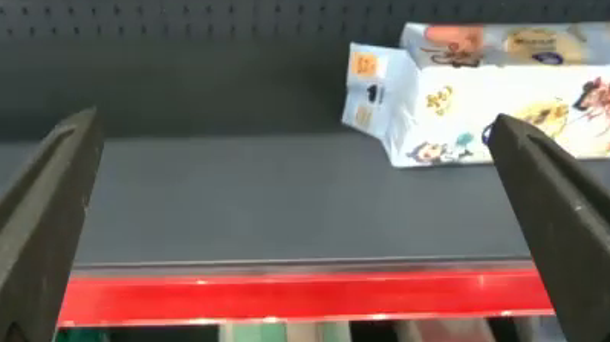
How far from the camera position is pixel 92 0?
516mm

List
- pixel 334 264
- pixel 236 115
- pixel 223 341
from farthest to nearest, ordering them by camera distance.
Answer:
pixel 223 341 → pixel 236 115 → pixel 334 264

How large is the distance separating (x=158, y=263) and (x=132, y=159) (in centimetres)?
11.4

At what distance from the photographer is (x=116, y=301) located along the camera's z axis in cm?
35.7

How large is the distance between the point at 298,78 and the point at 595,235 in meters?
0.441

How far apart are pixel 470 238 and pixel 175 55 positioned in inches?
13.73

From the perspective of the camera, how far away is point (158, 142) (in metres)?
0.447

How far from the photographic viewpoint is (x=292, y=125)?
0.471 m

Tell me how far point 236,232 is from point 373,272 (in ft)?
0.347

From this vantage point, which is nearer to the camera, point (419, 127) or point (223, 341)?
point (419, 127)

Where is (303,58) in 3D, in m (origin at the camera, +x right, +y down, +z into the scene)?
(-0.002, -0.121, 0.542)

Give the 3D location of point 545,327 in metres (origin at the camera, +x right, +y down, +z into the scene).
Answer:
(0.333, 0.218, 0.742)

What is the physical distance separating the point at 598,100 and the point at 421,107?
0.449 feet

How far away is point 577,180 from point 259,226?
298mm

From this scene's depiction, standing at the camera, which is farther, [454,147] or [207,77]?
[207,77]

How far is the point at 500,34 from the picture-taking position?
40.8cm

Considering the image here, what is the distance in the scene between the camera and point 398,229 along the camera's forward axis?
396 millimetres

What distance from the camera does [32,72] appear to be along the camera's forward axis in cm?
50.7

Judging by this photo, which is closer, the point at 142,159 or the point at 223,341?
the point at 142,159

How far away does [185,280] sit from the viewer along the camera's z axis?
354 mm

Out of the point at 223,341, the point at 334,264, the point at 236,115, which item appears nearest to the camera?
the point at 334,264

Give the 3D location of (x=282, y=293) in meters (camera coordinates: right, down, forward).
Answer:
(-0.017, 0.089, 0.369)

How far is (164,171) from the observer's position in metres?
0.424
